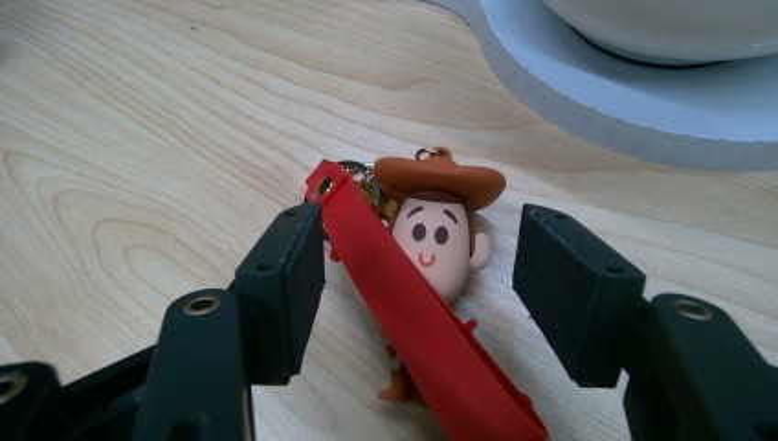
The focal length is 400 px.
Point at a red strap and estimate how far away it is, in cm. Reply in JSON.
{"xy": [481, 408], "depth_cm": 8.5}
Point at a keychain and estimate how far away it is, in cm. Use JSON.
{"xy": [422, 193], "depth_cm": 11.6}
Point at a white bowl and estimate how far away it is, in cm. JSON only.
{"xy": [655, 32], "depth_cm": 11.7}
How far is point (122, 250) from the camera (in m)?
0.150
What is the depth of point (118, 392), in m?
0.063
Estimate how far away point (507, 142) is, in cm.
15.3
